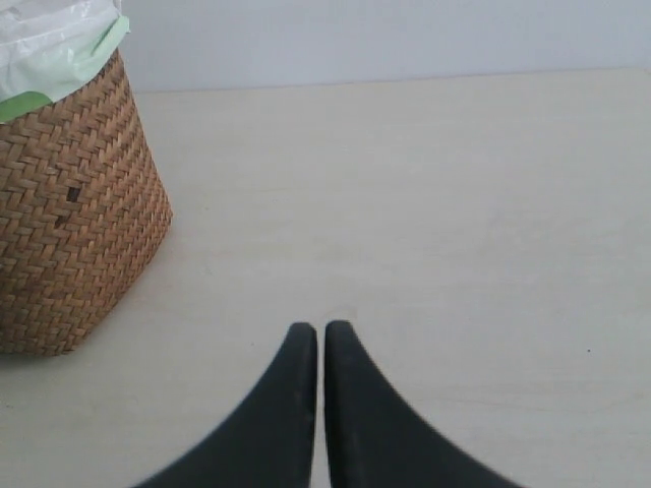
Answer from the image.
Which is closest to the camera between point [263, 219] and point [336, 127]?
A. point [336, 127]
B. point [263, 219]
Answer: B
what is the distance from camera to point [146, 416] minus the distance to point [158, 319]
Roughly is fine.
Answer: -2 in.
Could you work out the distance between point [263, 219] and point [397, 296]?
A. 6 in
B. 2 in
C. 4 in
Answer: A
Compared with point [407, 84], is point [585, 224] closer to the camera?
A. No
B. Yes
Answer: B
